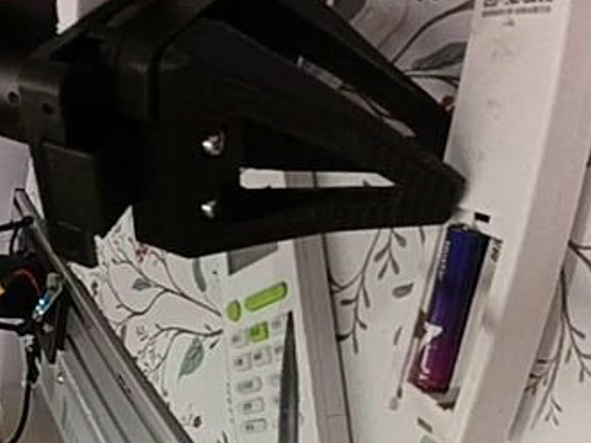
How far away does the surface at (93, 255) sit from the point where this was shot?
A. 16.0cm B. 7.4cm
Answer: A.
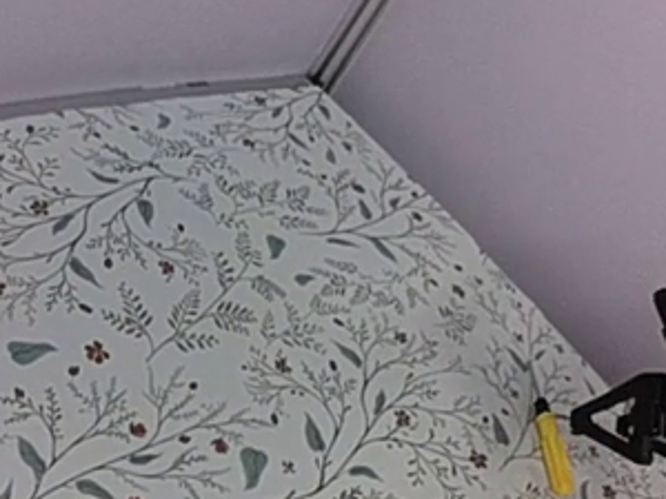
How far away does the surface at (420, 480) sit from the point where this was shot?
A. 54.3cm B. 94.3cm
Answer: A.
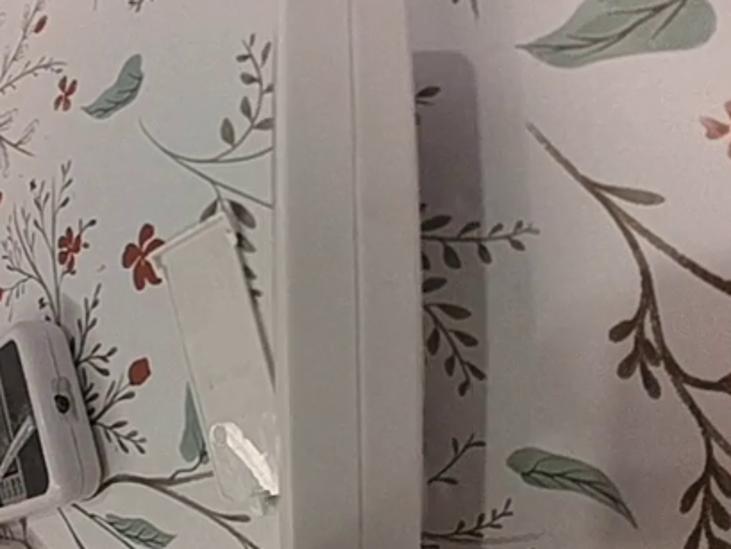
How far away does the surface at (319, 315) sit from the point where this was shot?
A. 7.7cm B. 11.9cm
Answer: A.
